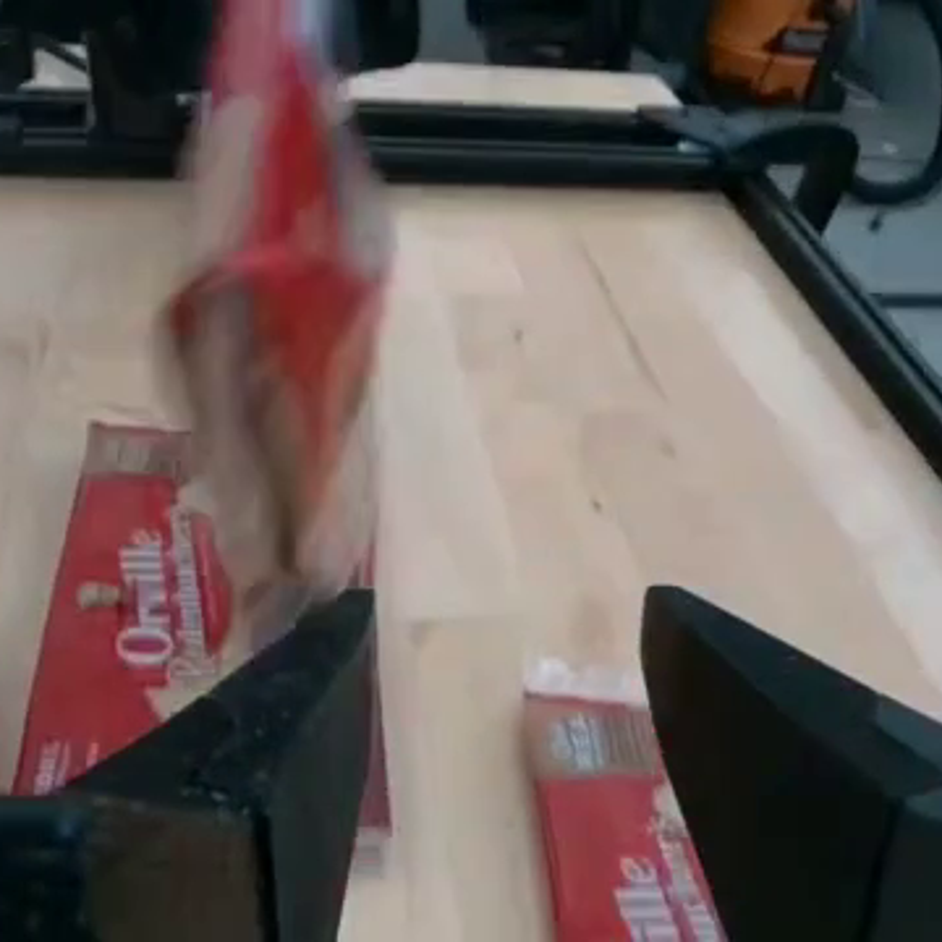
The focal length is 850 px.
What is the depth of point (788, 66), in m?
2.610
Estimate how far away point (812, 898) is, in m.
0.068
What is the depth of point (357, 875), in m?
0.239
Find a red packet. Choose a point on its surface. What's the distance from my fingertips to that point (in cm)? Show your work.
Where the fingertips would meet: at (508, 618), depth ≈ 10.9 cm
Red packet: at (139, 603), depth ≈ 27.6 cm
Ahead = object depth - fingertip depth = 27.6 - 10.9 = 16.7 cm
Right of the fingertips ≈ -10.5 cm
Down from the fingertips ≈ 2.4 cm
Straight-line distance = √(ahead² + right² + down²) = √(16.7² + (-10.5)² + 2.4²) = 19.9 cm
